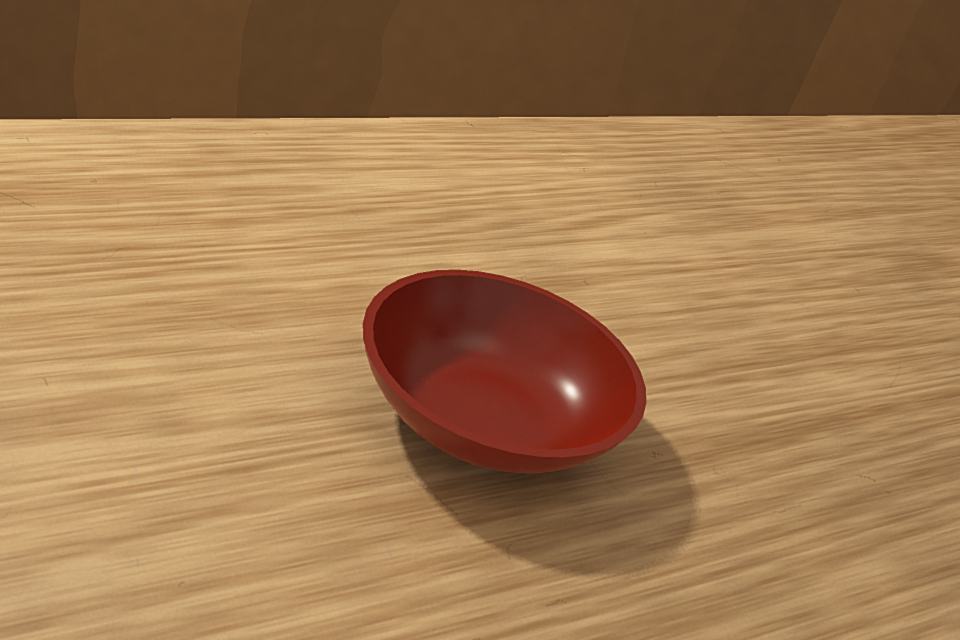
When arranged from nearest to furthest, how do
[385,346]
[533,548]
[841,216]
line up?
[533,548]
[385,346]
[841,216]

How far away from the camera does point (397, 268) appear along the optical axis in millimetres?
441

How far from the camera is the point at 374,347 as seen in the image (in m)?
0.361

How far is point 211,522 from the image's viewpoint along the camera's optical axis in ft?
1.063

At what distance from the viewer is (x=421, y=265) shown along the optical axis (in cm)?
44.7

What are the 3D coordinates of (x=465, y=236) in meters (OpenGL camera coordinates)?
(-0.005, 0.030, -0.470)

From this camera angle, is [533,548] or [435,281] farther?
[435,281]

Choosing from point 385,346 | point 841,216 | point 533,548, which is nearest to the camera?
point 533,548

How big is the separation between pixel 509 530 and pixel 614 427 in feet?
0.149

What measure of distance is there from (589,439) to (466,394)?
0.039 meters

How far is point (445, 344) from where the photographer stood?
15.81 inches

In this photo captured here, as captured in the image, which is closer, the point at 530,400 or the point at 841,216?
the point at 530,400

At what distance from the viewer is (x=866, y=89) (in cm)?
94.2

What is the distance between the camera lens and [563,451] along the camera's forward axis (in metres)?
0.347

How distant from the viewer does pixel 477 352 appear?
0.405 metres

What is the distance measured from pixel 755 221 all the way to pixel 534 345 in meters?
0.177

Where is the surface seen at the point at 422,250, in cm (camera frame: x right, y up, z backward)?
(-2.0, 2.4, -45.5)

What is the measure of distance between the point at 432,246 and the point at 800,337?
139 mm

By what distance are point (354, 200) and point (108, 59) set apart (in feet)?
0.744

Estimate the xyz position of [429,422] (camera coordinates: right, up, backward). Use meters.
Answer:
(-0.013, -0.027, -0.344)

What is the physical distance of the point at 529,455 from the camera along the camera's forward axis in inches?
13.47

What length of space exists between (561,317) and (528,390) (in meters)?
0.026
